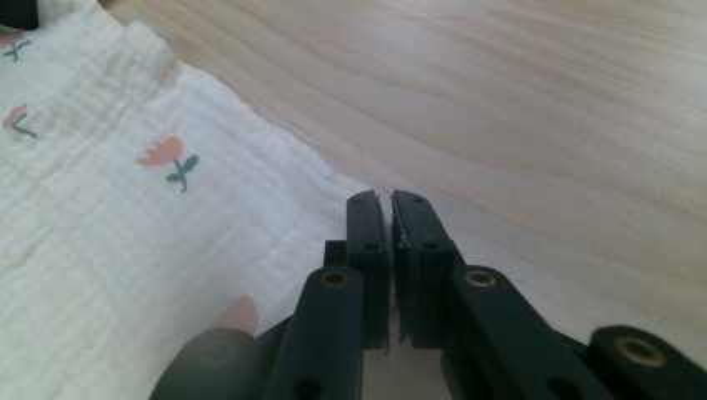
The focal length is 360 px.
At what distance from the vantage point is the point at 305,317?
0.06 metres

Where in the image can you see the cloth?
[125, 232]

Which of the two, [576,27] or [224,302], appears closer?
[224,302]

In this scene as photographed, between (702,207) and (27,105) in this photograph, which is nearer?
(702,207)

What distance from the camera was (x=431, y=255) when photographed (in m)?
0.07

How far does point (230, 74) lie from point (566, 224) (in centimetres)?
14.0

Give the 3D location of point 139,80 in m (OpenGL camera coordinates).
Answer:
(-0.098, 0.055, -0.165)

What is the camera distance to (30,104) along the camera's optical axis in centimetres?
17.2

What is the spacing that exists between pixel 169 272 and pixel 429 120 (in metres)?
0.10

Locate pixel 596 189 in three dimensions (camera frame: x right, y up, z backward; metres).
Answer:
(0.073, 0.004, -0.107)

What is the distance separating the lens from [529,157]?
11.5cm

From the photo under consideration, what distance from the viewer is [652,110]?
0.12 meters

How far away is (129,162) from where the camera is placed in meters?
0.14

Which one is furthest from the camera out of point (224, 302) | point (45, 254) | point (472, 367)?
point (45, 254)

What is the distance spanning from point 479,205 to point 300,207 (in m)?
0.06

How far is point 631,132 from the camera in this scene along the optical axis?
0.11 m

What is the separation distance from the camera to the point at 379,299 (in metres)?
0.08

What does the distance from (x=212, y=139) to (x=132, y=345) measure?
7.7 centimetres
